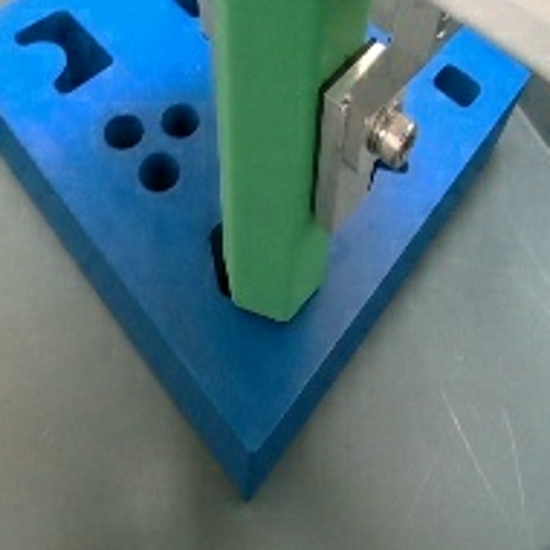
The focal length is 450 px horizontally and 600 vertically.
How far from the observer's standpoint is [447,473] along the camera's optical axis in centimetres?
20.4

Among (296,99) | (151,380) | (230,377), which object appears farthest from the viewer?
(151,380)

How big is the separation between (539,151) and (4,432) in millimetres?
331

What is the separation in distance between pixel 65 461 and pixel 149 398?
0.127 feet

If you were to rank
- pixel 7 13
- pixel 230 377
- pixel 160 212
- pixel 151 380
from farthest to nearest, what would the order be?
pixel 7 13, pixel 151 380, pixel 160 212, pixel 230 377

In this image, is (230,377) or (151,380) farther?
(151,380)

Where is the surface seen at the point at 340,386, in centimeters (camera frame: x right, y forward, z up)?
(3.1, 21.6, -3.9)

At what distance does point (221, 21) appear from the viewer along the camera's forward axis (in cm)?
10.8

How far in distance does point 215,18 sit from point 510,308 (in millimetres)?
204

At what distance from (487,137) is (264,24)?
17.6 cm

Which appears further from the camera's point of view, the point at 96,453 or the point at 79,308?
the point at 79,308

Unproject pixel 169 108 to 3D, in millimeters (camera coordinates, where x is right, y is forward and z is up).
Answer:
(-51, 216, 61)

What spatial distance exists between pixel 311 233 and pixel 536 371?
152 millimetres

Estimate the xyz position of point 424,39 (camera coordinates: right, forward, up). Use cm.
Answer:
(3.2, 9.5, 3.8)

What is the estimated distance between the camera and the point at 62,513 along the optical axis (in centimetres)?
18.2

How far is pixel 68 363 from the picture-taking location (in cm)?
20.8

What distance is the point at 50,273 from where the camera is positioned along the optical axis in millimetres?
227

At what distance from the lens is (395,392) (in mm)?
217

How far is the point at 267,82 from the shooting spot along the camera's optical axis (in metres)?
0.111

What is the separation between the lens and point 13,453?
190mm

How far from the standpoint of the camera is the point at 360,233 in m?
0.193

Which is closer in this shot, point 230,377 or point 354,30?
point 354,30

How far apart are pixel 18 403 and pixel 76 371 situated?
0.025 metres
